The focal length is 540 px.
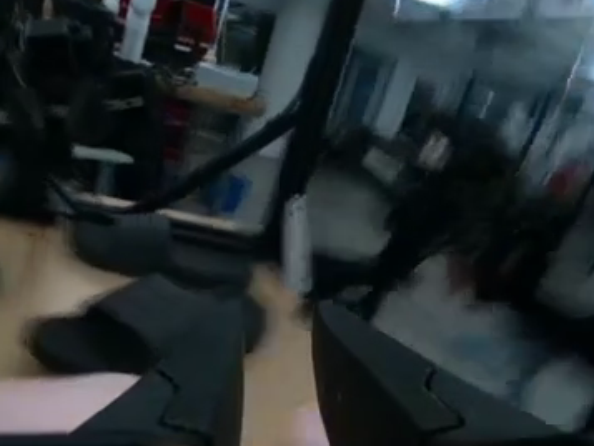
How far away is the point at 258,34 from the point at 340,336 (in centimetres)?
491.5

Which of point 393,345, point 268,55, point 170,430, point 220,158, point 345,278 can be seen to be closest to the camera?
point 170,430

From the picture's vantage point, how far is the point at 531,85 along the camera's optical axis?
4.528 meters

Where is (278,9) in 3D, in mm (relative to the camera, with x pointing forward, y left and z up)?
(4724, 172, 1856)

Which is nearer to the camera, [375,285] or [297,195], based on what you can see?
[297,195]

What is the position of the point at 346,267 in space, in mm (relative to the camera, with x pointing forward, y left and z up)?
(900, -79, -73)

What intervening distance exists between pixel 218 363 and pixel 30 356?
393mm

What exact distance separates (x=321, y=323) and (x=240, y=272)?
2.019ft

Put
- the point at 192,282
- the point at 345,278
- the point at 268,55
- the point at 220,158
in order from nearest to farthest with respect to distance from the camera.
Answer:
the point at 192,282 < the point at 220,158 < the point at 345,278 < the point at 268,55

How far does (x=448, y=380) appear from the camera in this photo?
0.243ft

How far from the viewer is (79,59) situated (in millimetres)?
554

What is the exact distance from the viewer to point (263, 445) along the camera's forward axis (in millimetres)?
403

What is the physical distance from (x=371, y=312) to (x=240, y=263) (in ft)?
0.984

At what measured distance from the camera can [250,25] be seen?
15.299 ft

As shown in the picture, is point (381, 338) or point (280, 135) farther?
point (280, 135)

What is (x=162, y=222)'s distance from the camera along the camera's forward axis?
680 millimetres

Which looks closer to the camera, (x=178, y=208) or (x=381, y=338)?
(x=381, y=338)

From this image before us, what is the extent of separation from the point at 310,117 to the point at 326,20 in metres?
0.135

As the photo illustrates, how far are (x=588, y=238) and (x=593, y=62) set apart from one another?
1.341 m

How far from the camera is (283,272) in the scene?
32.39 inches

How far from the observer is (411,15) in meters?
4.770

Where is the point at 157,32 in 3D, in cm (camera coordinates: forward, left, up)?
(309.1, 82.0, 111.5)

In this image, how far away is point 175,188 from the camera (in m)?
0.787
